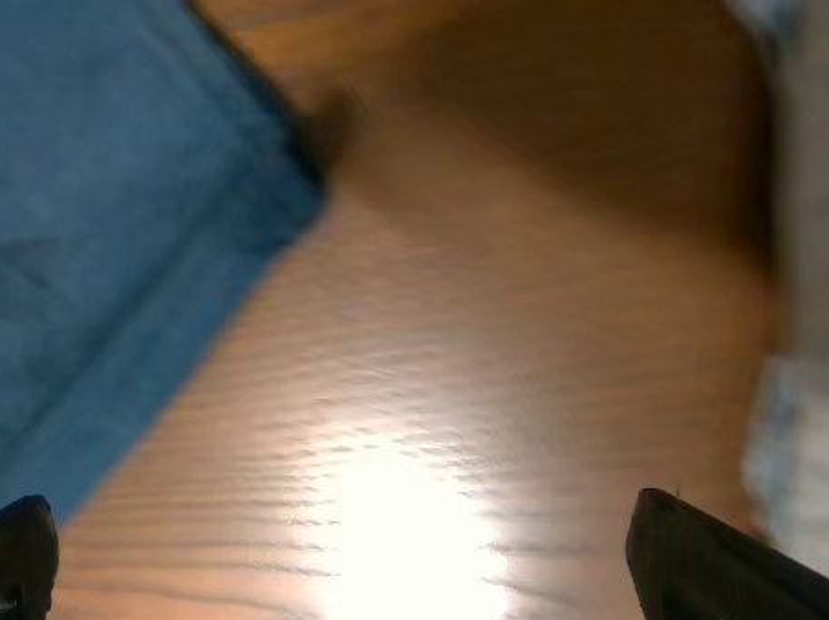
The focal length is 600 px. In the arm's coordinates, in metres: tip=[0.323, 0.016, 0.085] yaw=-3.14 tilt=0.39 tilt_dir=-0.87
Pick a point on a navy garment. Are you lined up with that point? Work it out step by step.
Navy garment: pixel (39, 192)
Going straight down, the gripper lands at: (416, 397)
Offset right in the picture ≈ -0.135 m
Offset up in the picture ≈ 0.065 m
Picture right, in the arm's axes = (cos(yaw), sin(yaw)) = (cos(-3.14), sin(-3.14)) = (-1.000, -0.002)
Picture up, in the arm's axes = (-sin(yaw), cos(yaw)) = (0.002, -1.000)
Move = offset right · picture right + offset up · picture up = -0.135 · (-1.000, -0.002) + 0.065 · (0.002, -1.000) = (0.135, -0.065) m
Target = tip + move = (0.323, 0.016) + (0.135, -0.065) = (0.458, -0.049) m
Distance to move = √(0.135² + (-0.065)²) = 0.150 m
Lined up (within 0.02 m)? 0.150 ≥ 0.02, so no
